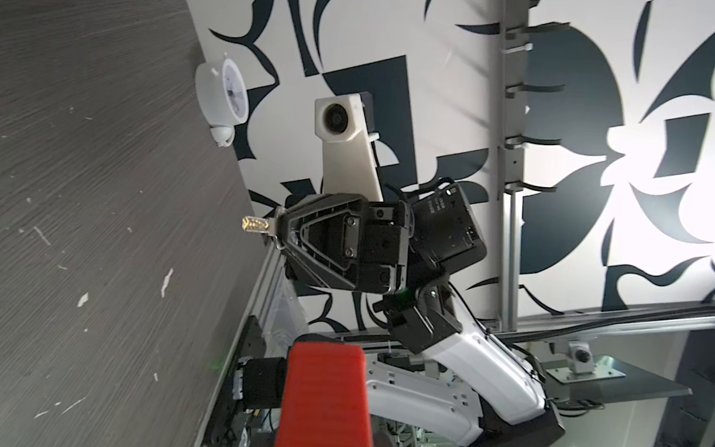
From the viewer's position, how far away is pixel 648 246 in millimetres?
772

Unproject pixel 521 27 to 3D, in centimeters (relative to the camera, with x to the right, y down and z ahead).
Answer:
(22.1, -25.1, 57.4)

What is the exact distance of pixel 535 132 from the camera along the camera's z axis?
0.674 m

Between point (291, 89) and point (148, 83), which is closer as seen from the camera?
point (148, 83)

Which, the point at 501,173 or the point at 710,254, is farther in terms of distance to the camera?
the point at 710,254

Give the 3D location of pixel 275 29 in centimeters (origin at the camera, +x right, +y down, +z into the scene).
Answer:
(-13.0, -28.2, 60.6)

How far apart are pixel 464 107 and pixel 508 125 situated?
0.071 metres

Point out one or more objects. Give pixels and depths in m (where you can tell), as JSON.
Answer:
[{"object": "padlock", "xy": [325, 430], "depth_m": 0.079}, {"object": "small key", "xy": [254, 226]}]

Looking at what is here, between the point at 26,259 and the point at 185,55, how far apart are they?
34.5cm

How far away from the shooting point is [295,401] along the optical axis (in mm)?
86

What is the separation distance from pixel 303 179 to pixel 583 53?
469mm

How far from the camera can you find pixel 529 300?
0.838 m

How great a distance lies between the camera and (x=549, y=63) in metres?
0.626

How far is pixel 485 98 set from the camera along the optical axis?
2.133 feet

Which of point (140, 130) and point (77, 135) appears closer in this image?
point (77, 135)

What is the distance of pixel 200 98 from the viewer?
52.4 centimetres

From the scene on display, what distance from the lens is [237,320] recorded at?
1.848 feet

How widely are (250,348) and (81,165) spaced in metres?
0.355
